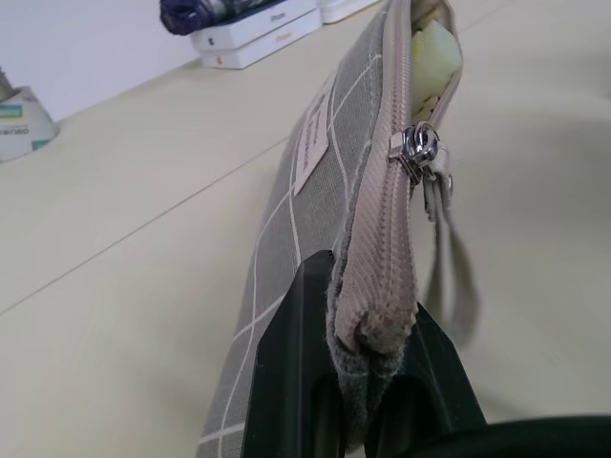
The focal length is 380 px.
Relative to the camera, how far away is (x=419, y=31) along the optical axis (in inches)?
4.98

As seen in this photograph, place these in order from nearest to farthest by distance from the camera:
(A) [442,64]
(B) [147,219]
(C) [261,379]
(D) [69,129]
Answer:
(C) [261,379] < (A) [442,64] < (B) [147,219] < (D) [69,129]

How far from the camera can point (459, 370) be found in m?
0.06

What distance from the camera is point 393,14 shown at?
119 millimetres

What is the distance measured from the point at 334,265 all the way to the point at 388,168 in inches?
0.94

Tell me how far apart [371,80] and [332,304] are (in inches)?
2.93

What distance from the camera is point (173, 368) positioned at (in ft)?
0.50

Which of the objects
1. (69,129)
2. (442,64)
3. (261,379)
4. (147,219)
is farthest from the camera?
(69,129)

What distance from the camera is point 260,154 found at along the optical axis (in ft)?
0.98

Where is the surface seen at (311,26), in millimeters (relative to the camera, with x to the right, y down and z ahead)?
(9, -307, 561)

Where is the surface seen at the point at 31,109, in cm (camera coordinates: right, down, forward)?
(-32.6, -14.5, 44.4)

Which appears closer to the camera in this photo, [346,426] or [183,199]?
[346,426]

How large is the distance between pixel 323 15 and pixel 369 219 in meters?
0.60

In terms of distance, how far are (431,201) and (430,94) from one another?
0.05 m

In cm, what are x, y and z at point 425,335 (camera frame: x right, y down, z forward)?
(2.1, 1.8, 6.5)

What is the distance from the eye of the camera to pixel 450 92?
12.2 cm

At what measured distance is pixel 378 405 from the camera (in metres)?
0.06

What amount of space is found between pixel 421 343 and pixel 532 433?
0.02m

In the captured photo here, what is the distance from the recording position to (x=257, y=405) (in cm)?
5.7

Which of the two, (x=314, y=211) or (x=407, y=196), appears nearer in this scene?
(x=407, y=196)

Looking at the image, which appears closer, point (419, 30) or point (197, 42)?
point (419, 30)

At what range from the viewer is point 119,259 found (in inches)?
9.22

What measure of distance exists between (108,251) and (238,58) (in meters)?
0.35
